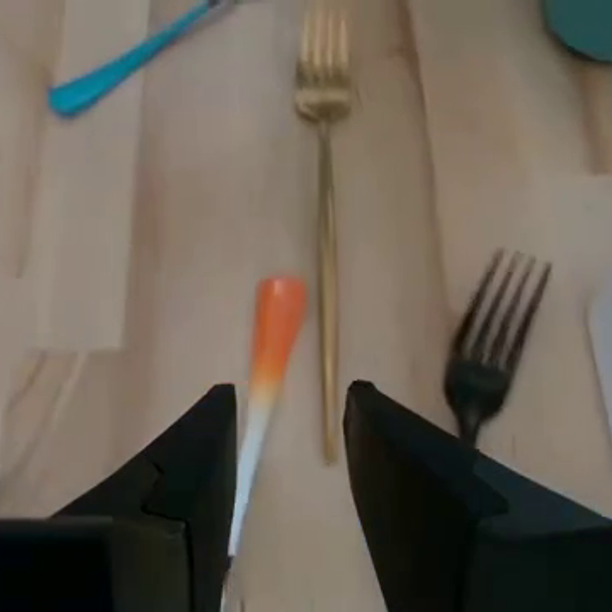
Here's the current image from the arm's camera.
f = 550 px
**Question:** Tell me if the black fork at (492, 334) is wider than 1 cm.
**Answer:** yes

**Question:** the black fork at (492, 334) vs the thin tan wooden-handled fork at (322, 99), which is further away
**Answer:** the thin tan wooden-handled fork

